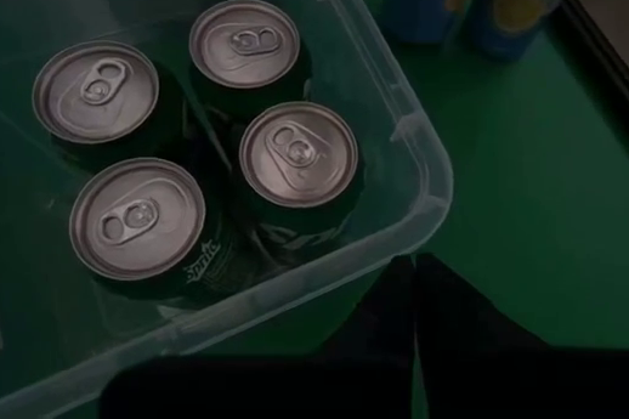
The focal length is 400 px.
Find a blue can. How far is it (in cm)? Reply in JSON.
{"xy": [423, 7], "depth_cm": 31.7}
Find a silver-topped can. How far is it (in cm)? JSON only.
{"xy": [109, 102], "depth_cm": 18.4}
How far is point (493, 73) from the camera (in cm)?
36.7
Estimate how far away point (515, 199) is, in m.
0.329
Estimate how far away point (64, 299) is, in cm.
26.6
